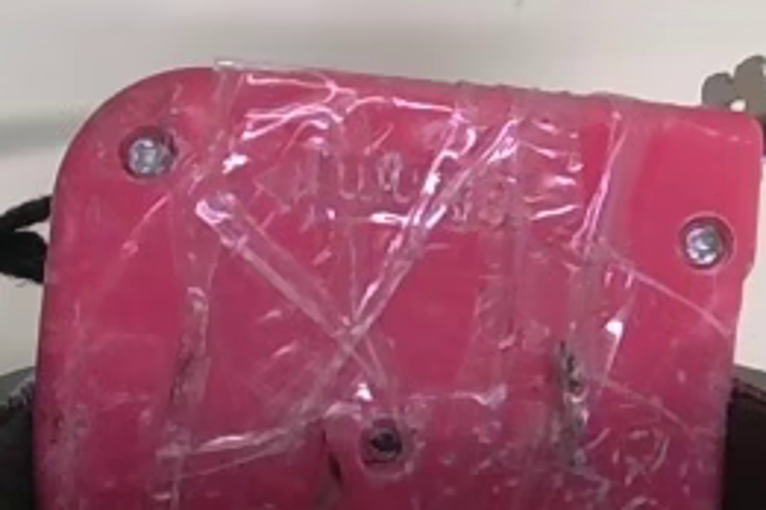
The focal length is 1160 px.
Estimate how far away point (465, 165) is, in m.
0.09
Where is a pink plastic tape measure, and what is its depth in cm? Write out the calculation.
Position in the image: (385, 361)
Edges: (35, 399), (719, 461)
Span in the image = √((719 - 35)² + (461 - 399)²) = 687 px
Physical span ≈ 5.4 cm
Depth = focal length · physical span / span in the image = 1160 · 5.4 / 687 = 9.1 cm
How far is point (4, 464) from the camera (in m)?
0.09
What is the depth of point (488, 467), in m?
0.09
